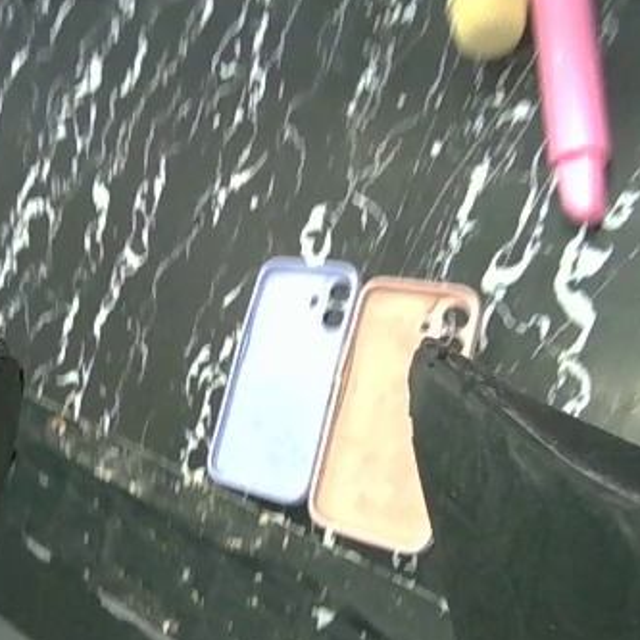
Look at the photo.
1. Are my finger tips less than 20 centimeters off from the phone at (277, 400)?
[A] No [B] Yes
[A] No
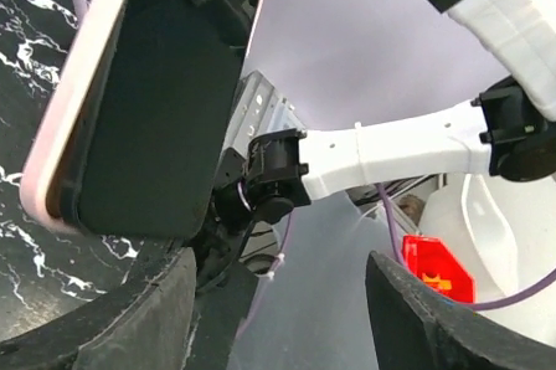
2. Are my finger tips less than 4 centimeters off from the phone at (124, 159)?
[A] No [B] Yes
[A] No
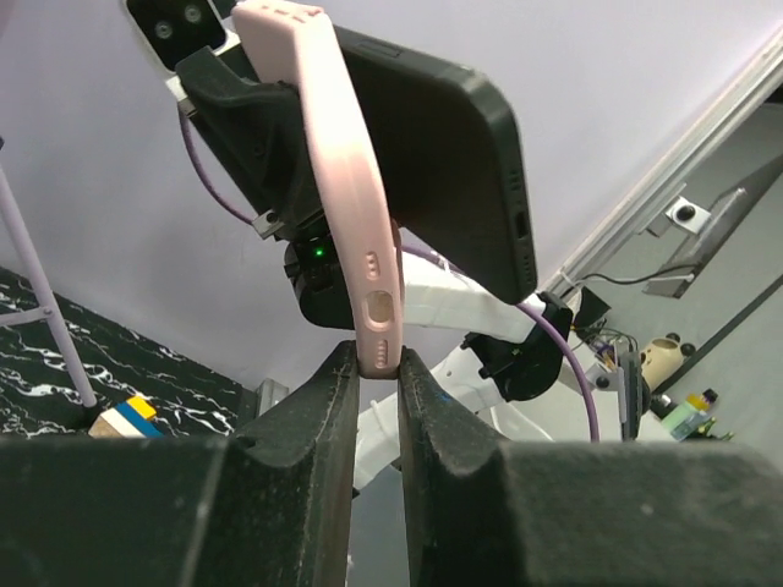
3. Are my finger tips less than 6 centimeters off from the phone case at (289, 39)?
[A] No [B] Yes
[A] No
